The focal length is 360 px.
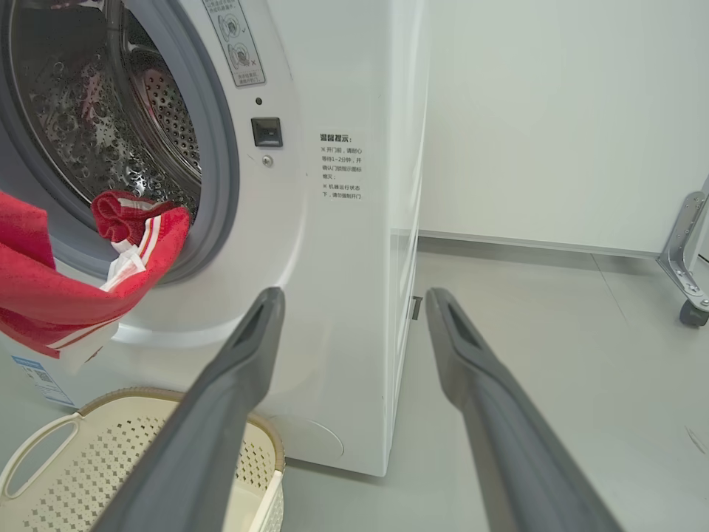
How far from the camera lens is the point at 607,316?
0.743m

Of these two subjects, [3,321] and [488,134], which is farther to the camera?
[488,134]

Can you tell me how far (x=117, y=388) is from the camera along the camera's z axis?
0.469m

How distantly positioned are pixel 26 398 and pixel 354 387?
617 mm

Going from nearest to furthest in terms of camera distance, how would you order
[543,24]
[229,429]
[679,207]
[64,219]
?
[229,429]
[64,219]
[543,24]
[679,207]

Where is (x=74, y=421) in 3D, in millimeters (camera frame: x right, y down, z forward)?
(-325, 181, 401)

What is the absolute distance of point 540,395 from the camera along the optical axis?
23.16 inches

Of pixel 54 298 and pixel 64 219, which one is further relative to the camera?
pixel 64 219

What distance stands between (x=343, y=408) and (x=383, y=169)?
0.865 feet

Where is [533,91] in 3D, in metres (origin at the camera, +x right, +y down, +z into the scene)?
(0.336, -0.329, 0.686)

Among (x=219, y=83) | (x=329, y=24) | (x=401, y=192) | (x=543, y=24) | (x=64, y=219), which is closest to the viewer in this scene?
(x=329, y=24)

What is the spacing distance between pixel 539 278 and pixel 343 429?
64.2 centimetres

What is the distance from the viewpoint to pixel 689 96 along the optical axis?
24.95 inches

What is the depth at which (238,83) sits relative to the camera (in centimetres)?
24.0

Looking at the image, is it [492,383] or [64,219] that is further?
[64,219]

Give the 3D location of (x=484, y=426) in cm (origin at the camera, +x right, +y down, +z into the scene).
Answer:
(2.4, 3.0, 6.8)

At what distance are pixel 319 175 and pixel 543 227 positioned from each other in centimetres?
74.9

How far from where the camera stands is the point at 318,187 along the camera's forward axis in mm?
250

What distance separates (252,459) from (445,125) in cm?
69.1

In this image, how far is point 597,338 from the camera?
0.694m

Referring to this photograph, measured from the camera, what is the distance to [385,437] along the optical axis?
416mm

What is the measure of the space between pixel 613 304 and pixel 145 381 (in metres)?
0.871

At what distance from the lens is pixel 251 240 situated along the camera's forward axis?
1.014ft
